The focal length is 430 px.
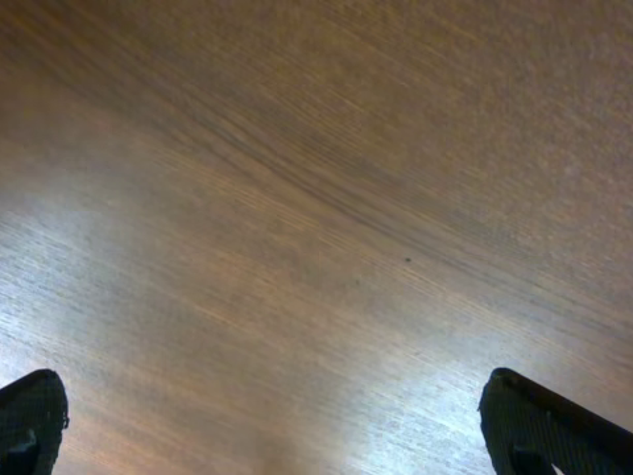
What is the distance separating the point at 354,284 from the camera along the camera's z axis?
11.34 inches

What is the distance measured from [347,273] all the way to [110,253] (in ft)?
0.533

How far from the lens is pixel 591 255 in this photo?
0.917 ft

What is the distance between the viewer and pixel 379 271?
0.285 metres

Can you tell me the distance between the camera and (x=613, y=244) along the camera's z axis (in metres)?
0.277

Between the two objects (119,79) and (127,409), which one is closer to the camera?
(119,79)

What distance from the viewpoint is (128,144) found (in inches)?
10.20

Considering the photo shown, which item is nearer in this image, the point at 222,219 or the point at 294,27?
the point at 294,27

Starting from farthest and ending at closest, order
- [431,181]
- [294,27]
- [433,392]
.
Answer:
[433,392] → [431,181] → [294,27]

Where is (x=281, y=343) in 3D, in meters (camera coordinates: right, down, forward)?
(-0.025, 0.076, 0.304)

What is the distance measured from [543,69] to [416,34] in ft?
0.238

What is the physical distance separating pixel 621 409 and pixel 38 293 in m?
0.425

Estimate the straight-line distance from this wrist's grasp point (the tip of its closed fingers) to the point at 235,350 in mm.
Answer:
223

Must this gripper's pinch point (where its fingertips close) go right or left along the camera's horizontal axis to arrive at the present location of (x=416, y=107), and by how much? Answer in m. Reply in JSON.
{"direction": "right", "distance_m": 0.066}

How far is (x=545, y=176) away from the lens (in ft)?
0.864

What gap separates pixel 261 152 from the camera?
26.0 centimetres

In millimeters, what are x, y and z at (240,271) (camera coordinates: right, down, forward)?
(-52, 23, 286)

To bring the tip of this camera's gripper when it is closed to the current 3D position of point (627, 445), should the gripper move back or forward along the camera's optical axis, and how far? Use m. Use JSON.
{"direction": "back", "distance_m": 0.029}

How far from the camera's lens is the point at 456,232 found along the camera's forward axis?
27.6 cm

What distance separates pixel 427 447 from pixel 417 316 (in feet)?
0.376

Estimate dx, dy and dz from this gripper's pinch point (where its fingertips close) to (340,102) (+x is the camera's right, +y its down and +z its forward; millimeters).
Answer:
(23, -112, 156)

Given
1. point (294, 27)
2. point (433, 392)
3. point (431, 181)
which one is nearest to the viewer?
point (294, 27)

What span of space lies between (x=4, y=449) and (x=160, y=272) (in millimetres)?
225

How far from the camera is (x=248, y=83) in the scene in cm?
24.7

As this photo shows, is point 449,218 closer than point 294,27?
No

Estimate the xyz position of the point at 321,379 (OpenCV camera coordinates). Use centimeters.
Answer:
(0.3, 10.3, 31.3)

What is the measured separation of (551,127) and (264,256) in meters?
0.186
